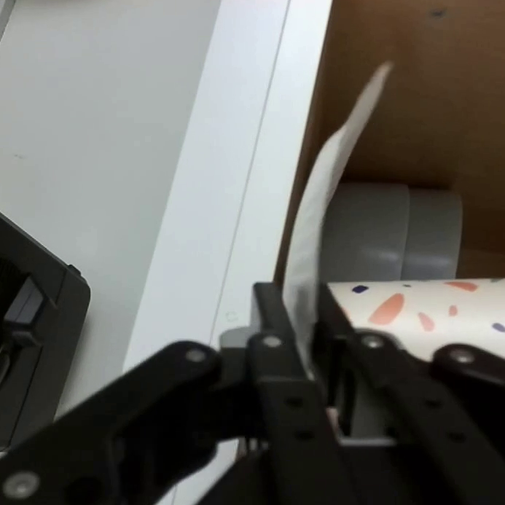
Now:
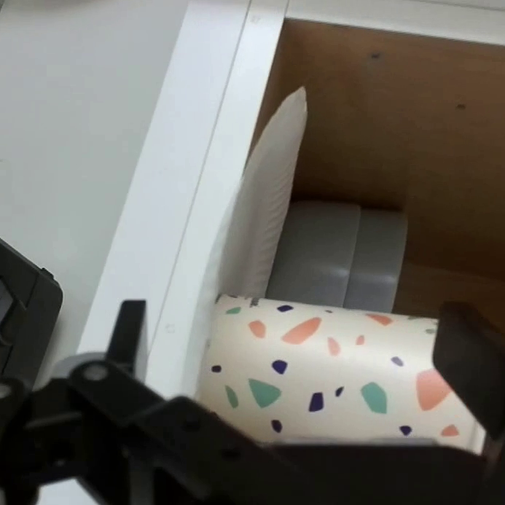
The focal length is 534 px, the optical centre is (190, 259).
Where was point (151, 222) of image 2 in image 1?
[202, 202]
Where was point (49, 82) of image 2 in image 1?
[66, 75]
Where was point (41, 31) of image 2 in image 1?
[57, 23]
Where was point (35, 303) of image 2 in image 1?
[64, 301]
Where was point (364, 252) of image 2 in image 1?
[418, 235]
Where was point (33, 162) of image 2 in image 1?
[54, 157]
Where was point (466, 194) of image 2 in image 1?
out of view
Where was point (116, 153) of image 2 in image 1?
[138, 145]
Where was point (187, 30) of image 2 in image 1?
out of view
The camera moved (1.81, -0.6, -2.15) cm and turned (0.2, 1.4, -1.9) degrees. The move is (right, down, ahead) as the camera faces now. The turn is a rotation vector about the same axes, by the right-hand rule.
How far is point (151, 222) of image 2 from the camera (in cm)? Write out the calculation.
Match in image 1: (202, 202)
Lens distortion: small
Corrected for the turn = (202, 202) rotated by (-0.2, -1.4, 1.9) degrees = (191, 204)
Shift in x = 191 - 151 = 40 px
Pixels from centre = 191 - 190 = 1 px
Depth = (focal length * move right - pixels from centre * move ahead) / shift = (534 * 1.81 - 1 * (-2.15)) / 40 = (966.54 - (-2.15)) / 40 = 968.69 / 40 = 24.2 cm
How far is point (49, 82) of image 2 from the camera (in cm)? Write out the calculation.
Match in image 1: (66, 75)
Lens distortion: small
Corrected for the turn = (66, 75) rotated by (-0.2, -1.4, 1.9) degrees = (59, 72)
Shift in x = 59 - 49 = 10 px
Pixels from centre = 59 - 190 = -131 px
Depth = (focal length * move right - pixels from centre * move ahead) / shift = (534 * 1.81 - (-131) * (-2.15)) / 10 = (966.54 - 281.65) / 10 = 684.89 / 10 = 68.5 cm
